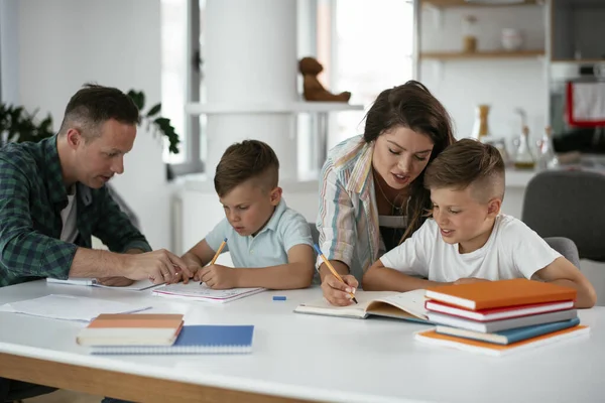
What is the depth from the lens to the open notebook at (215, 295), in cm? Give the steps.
Edges: (152, 293), (264, 288)
Actual span across the view ≈ 25.7 cm
Apparent span = sqrt((264 - 152)^2 + (293 - 288)^2) = 112 px
Focal length ≈ 830 px
Distance = focal length * actual span / apparent span = 830 * 25.7 / 112 = 190.5 cm
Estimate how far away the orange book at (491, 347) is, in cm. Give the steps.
Edges: (415, 339), (589, 332)
Actual span across the view ≈ 29.6 cm
Apparent span = sqrt((589 - 415)^2 + (339 - 332)^2) = 174 px
Distance = focal length * actual span / apparent span = 830 * 29.6 / 174 = 141.2 cm
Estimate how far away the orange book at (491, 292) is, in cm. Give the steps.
Edges: (428, 298), (576, 290)
Actual span across the view ≈ 25.8 cm
Apparent span = sqrt((576 - 428)^2 + (298 - 290)^2) = 148 px
Distance = focal length * actual span / apparent span = 830 * 25.8 / 148 = 144.7 cm
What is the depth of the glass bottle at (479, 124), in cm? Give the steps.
Edges: (486, 104), (479, 140)
Actual span across the view ≈ 22.6 cm
Apparent span = sqrt((486 - 479)^2 + (140 - 104)^2) = 37 px
Distance = focal length * actual span / apparent span = 830 * 22.6 / 37 = 507.0 cm
